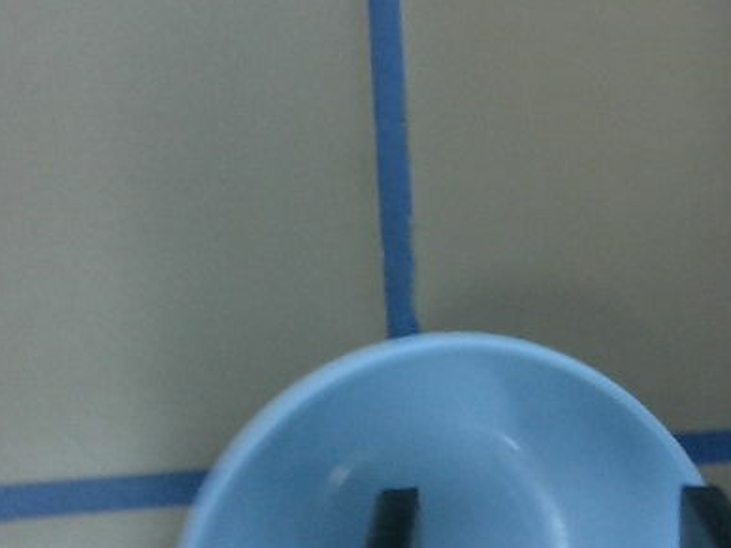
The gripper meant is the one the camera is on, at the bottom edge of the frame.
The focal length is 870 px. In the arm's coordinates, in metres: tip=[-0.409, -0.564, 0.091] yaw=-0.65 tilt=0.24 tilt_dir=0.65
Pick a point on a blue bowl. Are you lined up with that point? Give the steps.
Blue bowl: pixel (543, 469)
Going straight down, the gripper lands at: (510, 465)
Error right in the picture ~ 0.009 m
Error up in the picture ~ -0.002 m
Picture right, in the arm's axes = (cos(yaw), sin(yaw)) = (cos(-0.65), sin(-0.65)) = (0.796, -0.605)
Picture up, in the arm's axes = (-sin(yaw), cos(yaw)) = (0.605, 0.796)
Move = error right * picture right + error up * picture up = 0.009 * (0.796, -0.605) + (-0.002) * (0.605, 0.796) = (0.006, -0.007) m
Goal = tip + move = (-0.409, -0.564) + (0.006, -0.007) = (-0.403, -0.571) m
Distance to move = sqrt(0.006**2 + (-0.007)**2) = 0.009 m
Lined up (within 0.02 m)? 0.009 < 0.02, so yes
